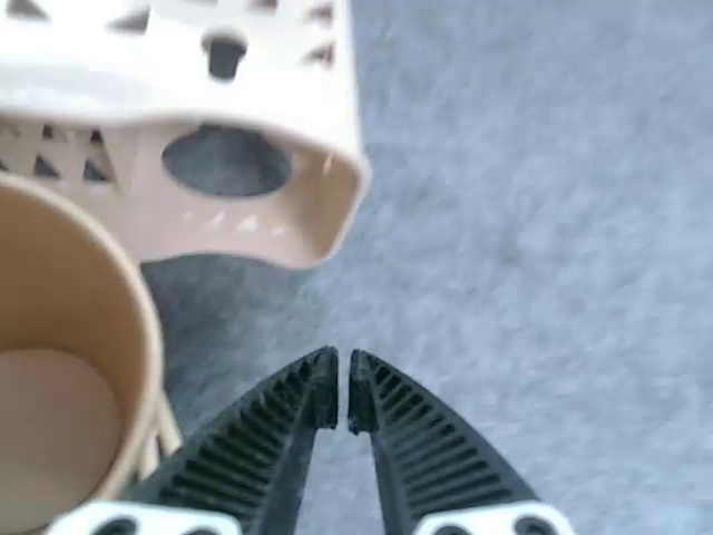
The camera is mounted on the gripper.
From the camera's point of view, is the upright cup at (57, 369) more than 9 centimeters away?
yes

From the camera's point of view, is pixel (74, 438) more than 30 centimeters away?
no

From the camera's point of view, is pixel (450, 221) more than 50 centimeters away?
no

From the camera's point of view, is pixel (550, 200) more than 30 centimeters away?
no

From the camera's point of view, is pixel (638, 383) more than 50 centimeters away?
no

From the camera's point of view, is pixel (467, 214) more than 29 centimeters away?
no

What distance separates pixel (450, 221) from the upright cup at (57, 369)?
16.2 centimeters

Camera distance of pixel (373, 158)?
22.8 centimeters

